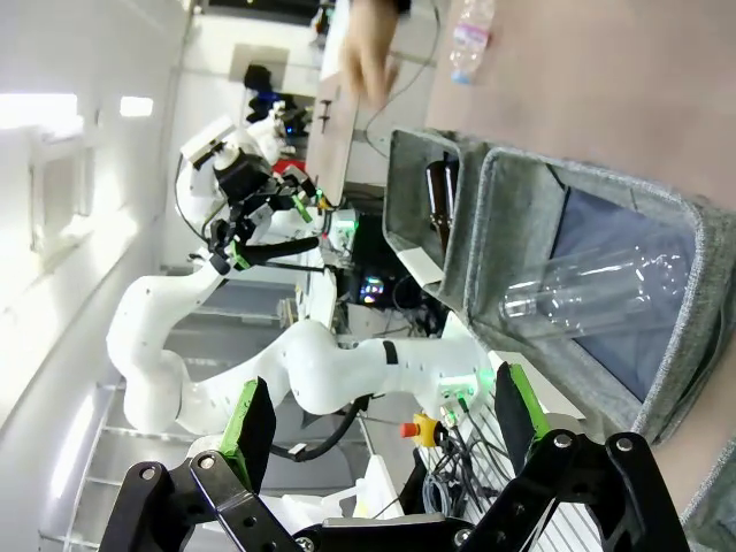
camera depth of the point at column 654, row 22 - 30cm
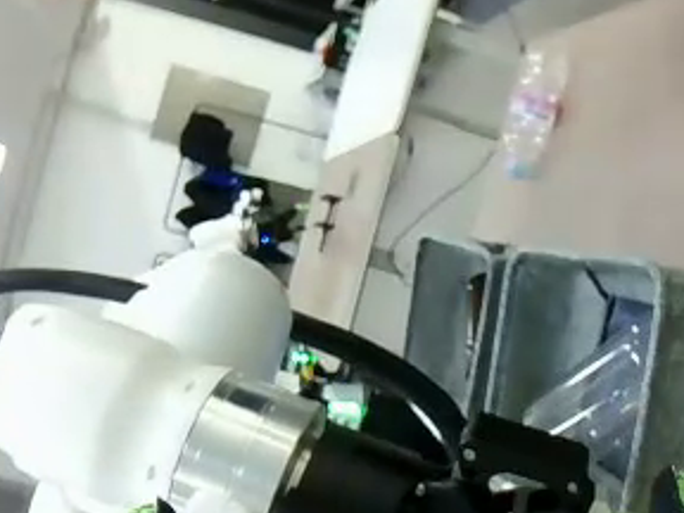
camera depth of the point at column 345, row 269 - 244cm
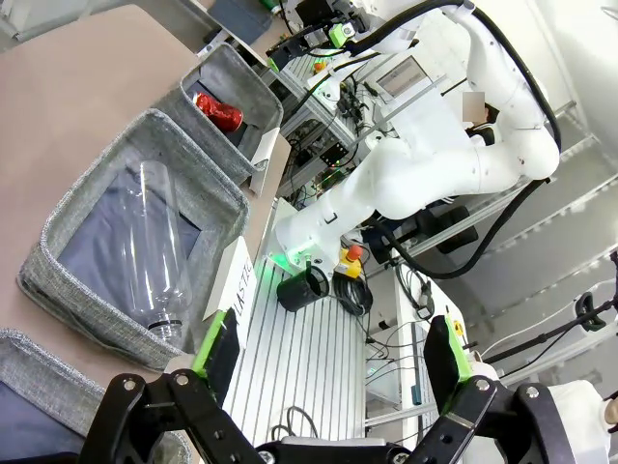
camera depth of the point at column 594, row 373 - 151cm
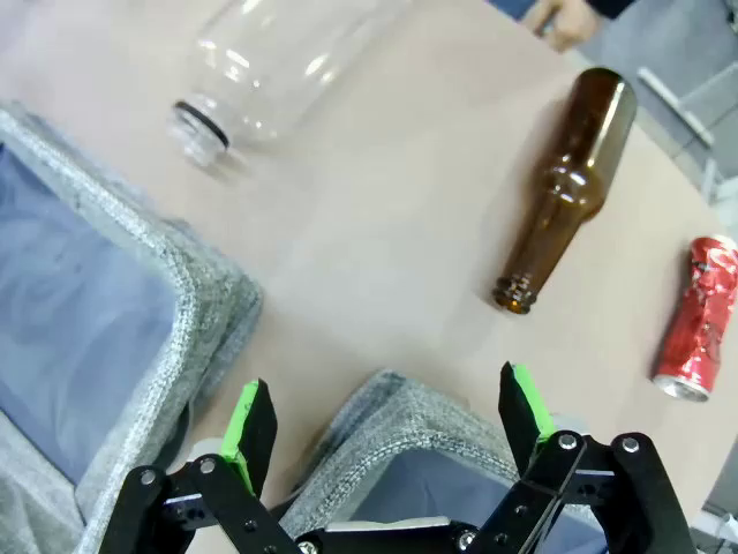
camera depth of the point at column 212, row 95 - 25cm
